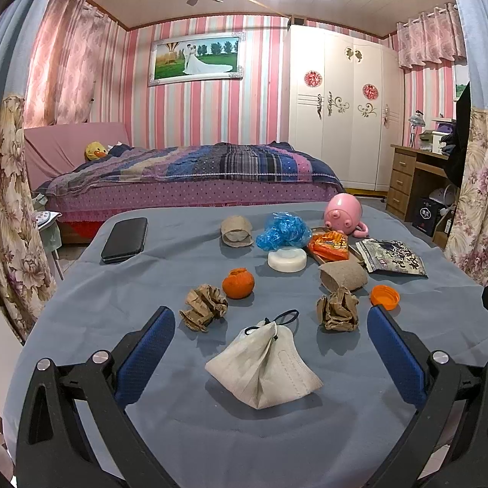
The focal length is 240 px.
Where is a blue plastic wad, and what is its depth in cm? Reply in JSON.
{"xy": [282, 232], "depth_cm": 34.8}
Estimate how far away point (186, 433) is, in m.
0.129
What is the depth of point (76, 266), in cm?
31.3
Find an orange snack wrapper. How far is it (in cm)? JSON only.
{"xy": [329, 245], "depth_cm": 37.2}
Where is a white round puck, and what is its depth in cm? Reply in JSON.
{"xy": [287, 261], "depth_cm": 34.1}
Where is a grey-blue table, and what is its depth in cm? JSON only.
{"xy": [79, 304], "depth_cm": 22.8}
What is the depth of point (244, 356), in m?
0.179
